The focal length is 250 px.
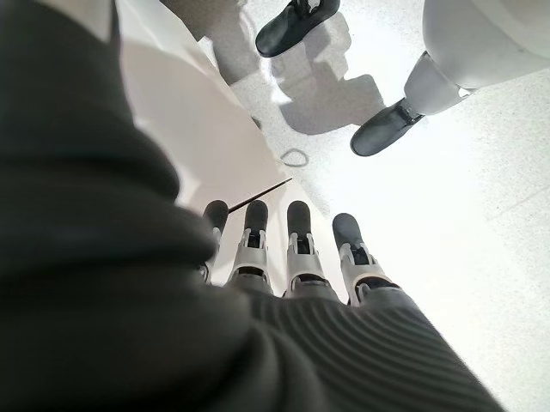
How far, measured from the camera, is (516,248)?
0.515 meters

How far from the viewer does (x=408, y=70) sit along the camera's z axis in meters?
0.514

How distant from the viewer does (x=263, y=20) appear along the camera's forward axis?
1.877 ft

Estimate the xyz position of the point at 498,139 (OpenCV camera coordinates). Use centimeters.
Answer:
(47.2, -13.4, 48.6)

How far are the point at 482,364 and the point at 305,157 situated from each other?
0.616m

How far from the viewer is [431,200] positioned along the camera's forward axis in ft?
1.781

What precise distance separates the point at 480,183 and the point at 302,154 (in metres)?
0.362

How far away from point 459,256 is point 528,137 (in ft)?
0.855

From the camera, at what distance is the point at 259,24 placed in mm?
576

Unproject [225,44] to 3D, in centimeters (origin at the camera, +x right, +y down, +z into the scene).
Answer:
(-6.7, -39.1, 60.4)

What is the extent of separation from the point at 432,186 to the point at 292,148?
0.308 m

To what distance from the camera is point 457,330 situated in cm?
57.2

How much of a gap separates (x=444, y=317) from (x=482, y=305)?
0.079m

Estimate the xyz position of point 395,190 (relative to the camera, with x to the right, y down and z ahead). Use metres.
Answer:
(0.310, -0.040, 0.558)

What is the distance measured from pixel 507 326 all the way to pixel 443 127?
17.88 inches

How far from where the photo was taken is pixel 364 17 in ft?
1.697

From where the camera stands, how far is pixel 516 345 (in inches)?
21.19

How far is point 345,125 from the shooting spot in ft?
1.856
